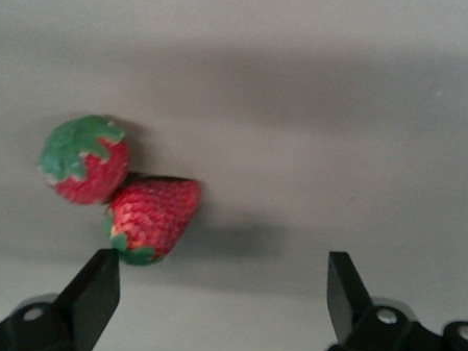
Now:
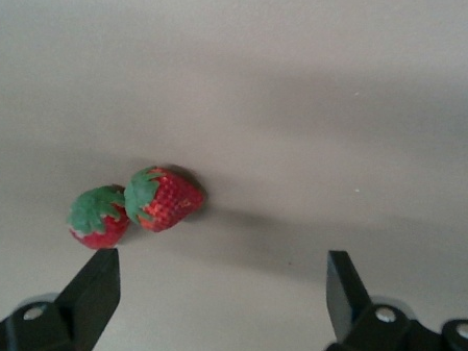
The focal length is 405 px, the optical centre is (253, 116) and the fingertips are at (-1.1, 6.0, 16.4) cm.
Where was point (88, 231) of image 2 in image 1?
[61, 176]
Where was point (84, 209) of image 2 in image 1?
[59, 145]
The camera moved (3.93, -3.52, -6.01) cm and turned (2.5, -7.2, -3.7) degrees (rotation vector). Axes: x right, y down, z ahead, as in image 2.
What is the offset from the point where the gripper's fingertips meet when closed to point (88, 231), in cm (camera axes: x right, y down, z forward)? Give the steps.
Match in image 1: (61, 176)
Lens distortion: small
Without the rotation = (61, 176) rotated by (-2.5, 7.2, 3.7) degrees = (115, 180)
Parallax in y = 180 − 231 = -51 px
Pixels from centre = 180 − 116 = 64 px
Depth = (focal length × move down − pixels from centre × move ahead) ÷ parallax = (405 × (-3.52) − 64 × (-6.01)) ÷ (-51) = (-1425.6 − (-384.64)) ÷ (-51) = -1040.96 ÷ (-51) = 20.4 cm
Right of the camera = (x − centre x) × depth ÷ focal length = (88 − 253) × 20.4 ÷ 405 = -8.3 cm
Down from the camera = (y − centre y) × depth ÷ focal length = (231 − 116) × 20.4 ÷ 405 = 5.8 cm
From the fingertips = (right, down, depth) − fingertips = (-8.3, 5.8, 20.4) − (-1.1, 6.0, 16.4) = (-7.2, -0.2, 4.0) cm
Would closing now pinch that exact spot? no
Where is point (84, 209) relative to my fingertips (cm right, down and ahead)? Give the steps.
Match in image 1: (59, 145)
Lens distortion: small
Without the rotation = (59, 145) rotated by (-2.5, 7.2, 3.7) degrees = (116, 151)
Parallax in y = 151 − 209 = -58 px
Pixels from centre = 151 − 116 = 35 px
Depth = (focal length × move down − pixels from centre × move ahead) ÷ parallax = (405 × (-3.52) − 35 × (-6.01)) ÷ (-58) = (-1425.6 − (-210.35)) ÷ (-58) = -1215.25 ÷ (-58) = 21.0 cm
Right of the camera = (x − centre x) × depth ÷ focal length = (84 − 253) × 21.0 ÷ 405 = -8.8 cm
Down from the camera = (y − centre y) × depth ÷ focal length = (209 − 116) × 21.0 ÷ 405 = 4.8 cm
From the fingertips = (right, down, depth) − fingertips = (-8.8, 4.8, 21.0) − (-1.1, 6.0, 16.4) = (-7.7, -1.2, 4.6) cm
Would closing now pinch that exact spot? no
